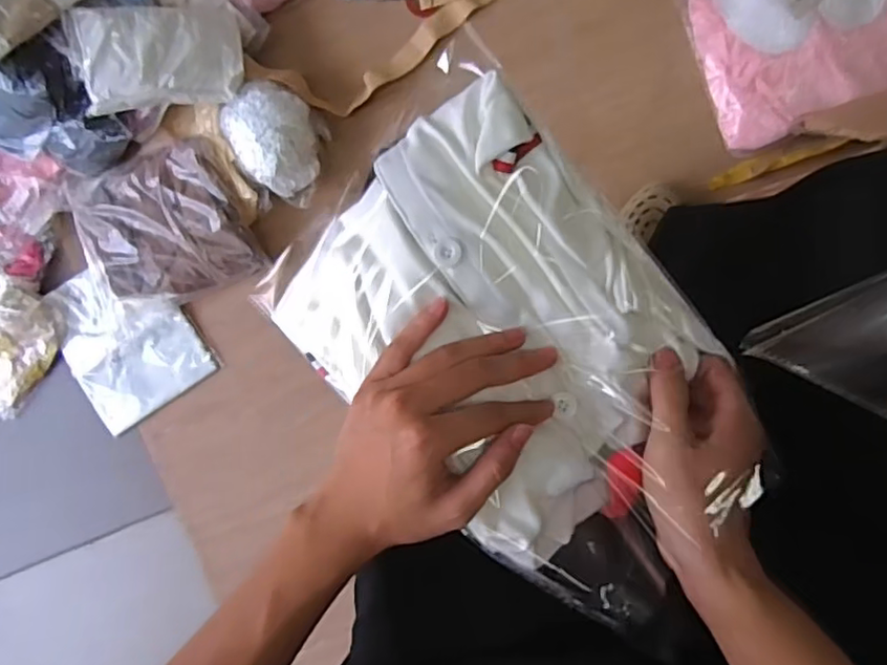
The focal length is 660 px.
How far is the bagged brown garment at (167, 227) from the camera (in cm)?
101.5
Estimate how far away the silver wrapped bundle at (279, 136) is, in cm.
99.0
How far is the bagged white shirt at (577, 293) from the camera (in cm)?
40.1
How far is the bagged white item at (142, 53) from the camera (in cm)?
94.3
